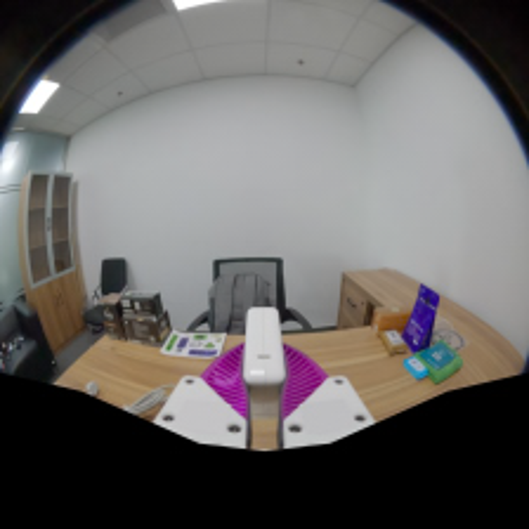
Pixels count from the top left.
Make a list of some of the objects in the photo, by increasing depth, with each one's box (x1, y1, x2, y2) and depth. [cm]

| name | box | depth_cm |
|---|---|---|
| white cable | [123, 385, 175, 416] | 29.0 |
| blue packet | [401, 283, 439, 352] | 47.0 |
| dark cardboard box | [99, 295, 123, 324] | 52.1 |
| dark cardboard box | [120, 290, 163, 316] | 52.6 |
| dark cardboard box | [104, 321, 128, 340] | 53.8 |
| dark cardboard box | [123, 312, 172, 345] | 53.9 |
| orange cardboard box | [371, 307, 413, 335] | 58.3 |
| sticker sheet | [161, 331, 227, 359] | 59.0 |
| gray backpack | [208, 274, 274, 335] | 104.9 |
| wooden cabinet | [338, 272, 383, 328] | 110.1 |
| black office chair | [187, 257, 312, 331] | 120.2 |
| black office chair | [83, 257, 128, 333] | 160.5 |

